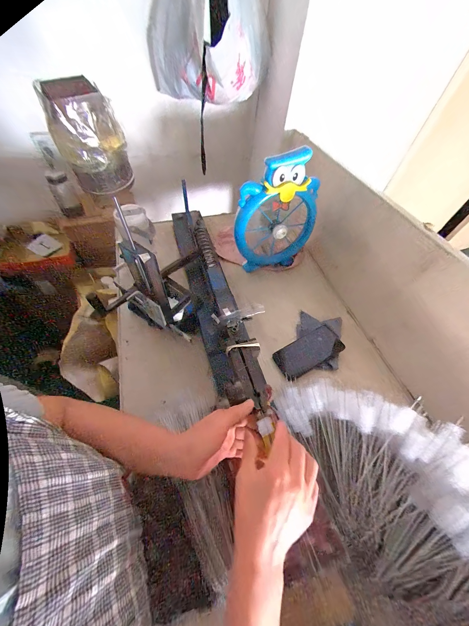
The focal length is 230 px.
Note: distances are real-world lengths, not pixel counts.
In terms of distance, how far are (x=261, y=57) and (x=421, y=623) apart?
1251mm

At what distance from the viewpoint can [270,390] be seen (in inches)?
16.84

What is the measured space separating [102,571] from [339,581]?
12.13 inches

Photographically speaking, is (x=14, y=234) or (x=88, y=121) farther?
(x=14, y=234)

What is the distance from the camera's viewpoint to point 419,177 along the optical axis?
1696mm

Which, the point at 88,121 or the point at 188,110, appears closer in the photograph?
the point at 88,121

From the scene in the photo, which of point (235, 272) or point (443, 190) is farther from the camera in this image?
point (443, 190)

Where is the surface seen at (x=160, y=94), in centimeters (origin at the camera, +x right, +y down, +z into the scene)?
(-27.3, -80.8, 85.3)

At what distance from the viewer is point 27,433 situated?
8.71 inches

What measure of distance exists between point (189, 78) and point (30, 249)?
97.8 centimetres

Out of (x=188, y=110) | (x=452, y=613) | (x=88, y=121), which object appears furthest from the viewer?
(x=188, y=110)

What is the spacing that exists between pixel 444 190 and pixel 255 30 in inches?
73.81

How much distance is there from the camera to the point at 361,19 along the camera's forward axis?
0.649 m

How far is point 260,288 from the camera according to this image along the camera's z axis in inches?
28.67

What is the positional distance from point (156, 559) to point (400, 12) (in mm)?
1461

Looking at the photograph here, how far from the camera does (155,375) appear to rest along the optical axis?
537 mm

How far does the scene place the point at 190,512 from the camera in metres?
0.366

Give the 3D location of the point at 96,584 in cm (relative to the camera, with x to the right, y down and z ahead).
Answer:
(-11.8, 23.3, 19.8)

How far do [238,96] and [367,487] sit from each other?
108.2 cm

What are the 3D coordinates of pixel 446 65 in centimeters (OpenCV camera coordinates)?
(83.7, -97.6, 91.0)

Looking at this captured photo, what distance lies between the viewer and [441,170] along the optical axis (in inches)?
64.41

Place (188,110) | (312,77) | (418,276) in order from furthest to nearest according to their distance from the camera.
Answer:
(188,110), (312,77), (418,276)

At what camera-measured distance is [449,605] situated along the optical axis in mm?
306
